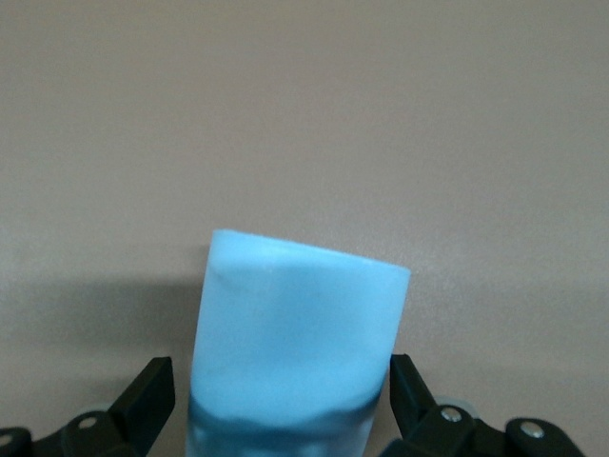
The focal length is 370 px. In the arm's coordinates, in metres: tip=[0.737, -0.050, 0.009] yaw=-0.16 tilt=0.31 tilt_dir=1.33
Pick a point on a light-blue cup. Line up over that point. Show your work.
Light-blue cup: at (299, 319)
Going straight down, the gripper lands at: (282, 364)
Error right in the picture ≈ 0.008 m
Error up in the picture ≈ 0.022 m
Picture right, in the arm's axes = (cos(yaw), sin(yaw)) = (cos(-0.16), sin(-0.16)) = (0.987, -0.159)
Picture up, in the arm's axes = (-sin(yaw), cos(yaw)) = (0.159, 0.987)
Move = error right × picture right + error up × picture up = 0.008 × (0.987, -0.159) + 0.022 × (0.159, 0.987) = (0.011, 0.020) m
New position = tip + move = (0.737, -0.050) + (0.011, 0.020) = (0.748, -0.030) m
Distance to move = √(0.011² + 0.020²) = 0.023 m
Lined up already (within 0.02 m)? 0.023 ≥ 0.02, so no
